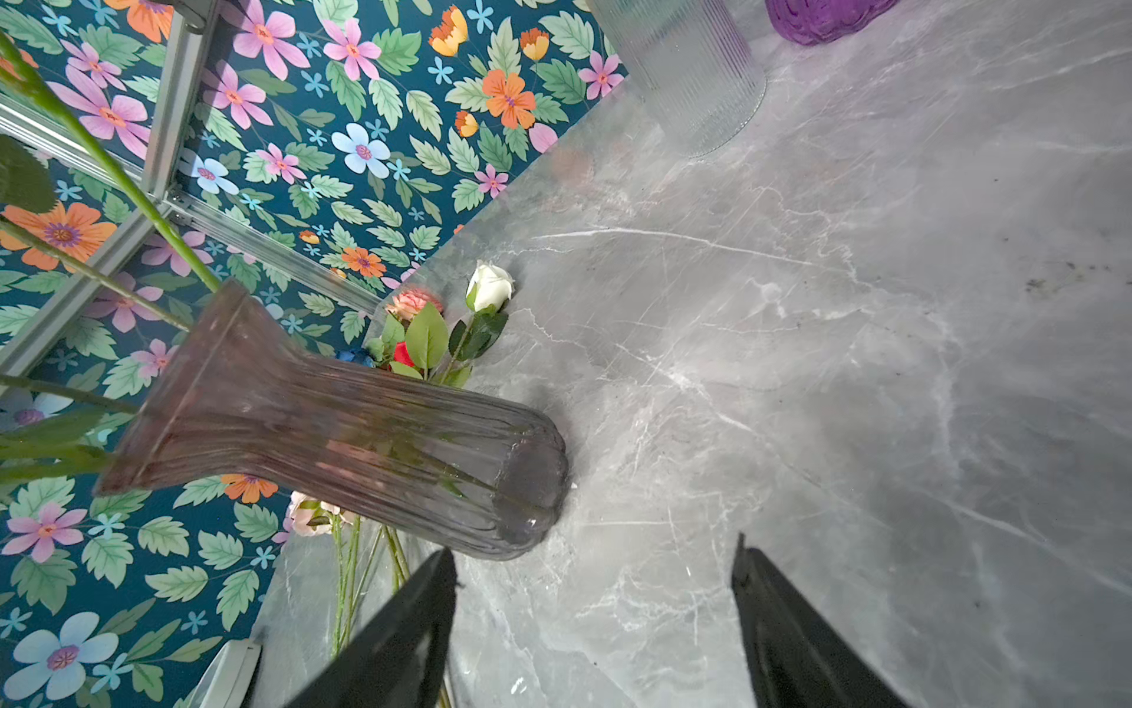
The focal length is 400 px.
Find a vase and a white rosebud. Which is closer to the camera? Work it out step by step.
Vase: pixel (442, 461), depth: about 23.4 cm
White rosebud: pixel (493, 286), depth: about 44.1 cm
Comparison: 23.4 < 44.1
Closer: vase
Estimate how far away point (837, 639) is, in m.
0.065
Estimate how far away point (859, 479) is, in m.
0.171
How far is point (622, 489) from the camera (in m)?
0.251
